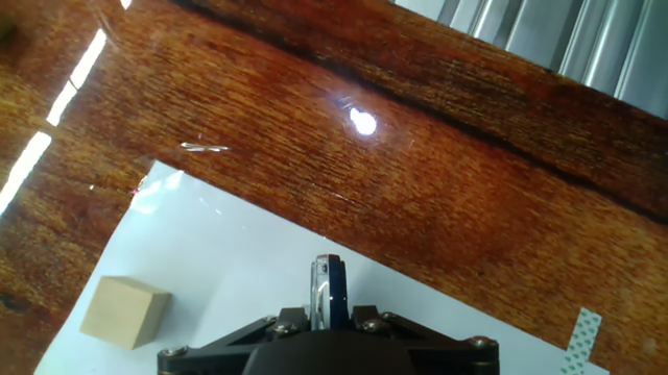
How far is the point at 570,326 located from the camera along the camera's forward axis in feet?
0.92

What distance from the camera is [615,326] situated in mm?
281

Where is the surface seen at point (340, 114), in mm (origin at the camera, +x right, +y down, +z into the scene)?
(2, -45, 302)

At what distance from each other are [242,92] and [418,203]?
13.2 cm

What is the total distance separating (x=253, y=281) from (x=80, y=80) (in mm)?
169

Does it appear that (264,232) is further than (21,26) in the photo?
No

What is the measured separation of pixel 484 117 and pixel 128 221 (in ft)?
0.76

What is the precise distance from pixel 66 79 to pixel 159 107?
2.45 inches

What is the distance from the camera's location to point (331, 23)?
314 millimetres

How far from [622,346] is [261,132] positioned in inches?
9.93

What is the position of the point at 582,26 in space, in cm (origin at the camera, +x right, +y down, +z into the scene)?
(16.6, -10.6, 31.9)

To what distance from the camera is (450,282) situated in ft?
0.93

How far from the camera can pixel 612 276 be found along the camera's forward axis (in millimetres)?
287

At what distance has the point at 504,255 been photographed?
0.29 meters

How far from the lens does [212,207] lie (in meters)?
0.29

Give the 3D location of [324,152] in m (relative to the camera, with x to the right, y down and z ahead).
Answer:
(-0.008, -0.020, 0.297)

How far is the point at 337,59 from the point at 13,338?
0.26 m

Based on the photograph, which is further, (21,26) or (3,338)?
(21,26)

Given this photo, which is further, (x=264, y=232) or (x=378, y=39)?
(x=378, y=39)

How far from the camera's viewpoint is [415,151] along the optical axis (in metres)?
0.30

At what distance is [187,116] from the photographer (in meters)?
0.30
